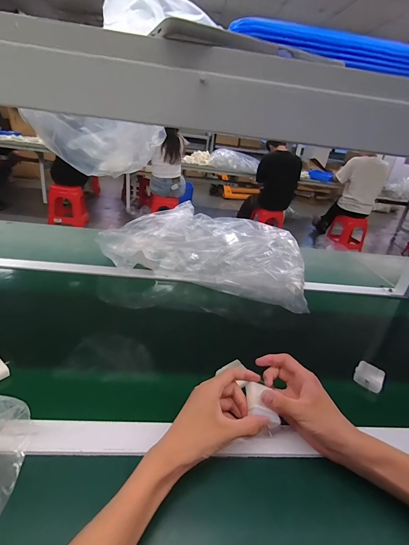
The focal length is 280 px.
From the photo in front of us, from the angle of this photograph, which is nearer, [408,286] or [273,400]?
[273,400]

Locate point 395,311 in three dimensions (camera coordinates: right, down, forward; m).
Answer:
(0.565, 0.113, 0.854)

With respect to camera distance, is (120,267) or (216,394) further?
(120,267)

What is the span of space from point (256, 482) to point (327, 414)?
11.9 cm

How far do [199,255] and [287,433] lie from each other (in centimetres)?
46.7

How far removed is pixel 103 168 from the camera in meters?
0.63

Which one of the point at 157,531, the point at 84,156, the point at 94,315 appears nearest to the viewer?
the point at 157,531

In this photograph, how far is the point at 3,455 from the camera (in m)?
0.31

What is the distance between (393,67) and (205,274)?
1.701 feet

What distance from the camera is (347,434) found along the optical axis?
0.35 metres

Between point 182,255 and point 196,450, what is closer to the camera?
point 196,450

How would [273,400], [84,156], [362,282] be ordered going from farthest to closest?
[362,282] → [84,156] → [273,400]

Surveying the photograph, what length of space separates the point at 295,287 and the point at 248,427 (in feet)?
1.36

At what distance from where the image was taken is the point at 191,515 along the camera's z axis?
1.002 feet

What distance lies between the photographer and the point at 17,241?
89.5 centimetres

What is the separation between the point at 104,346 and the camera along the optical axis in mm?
913

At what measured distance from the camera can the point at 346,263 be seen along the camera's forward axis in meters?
1.03

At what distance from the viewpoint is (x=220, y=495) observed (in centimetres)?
33.0

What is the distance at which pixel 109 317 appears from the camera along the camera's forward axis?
3.004ft

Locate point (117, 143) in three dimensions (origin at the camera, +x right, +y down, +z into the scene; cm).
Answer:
(-19.1, -28.2, 60.7)

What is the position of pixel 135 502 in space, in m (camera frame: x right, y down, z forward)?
(-0.065, 0.215, 0.270)

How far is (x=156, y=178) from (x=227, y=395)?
2553 millimetres

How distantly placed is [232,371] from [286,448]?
0.399 feet
